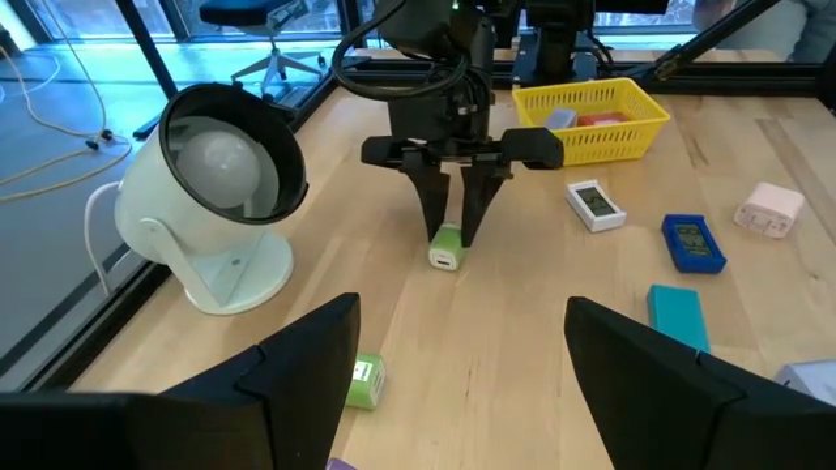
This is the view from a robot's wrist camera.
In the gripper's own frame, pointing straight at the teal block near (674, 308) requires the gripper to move down.
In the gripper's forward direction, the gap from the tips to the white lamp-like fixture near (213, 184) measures 20 centimetres.
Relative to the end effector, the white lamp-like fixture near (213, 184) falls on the left.
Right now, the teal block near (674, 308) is 29 centimetres from the gripper tips.
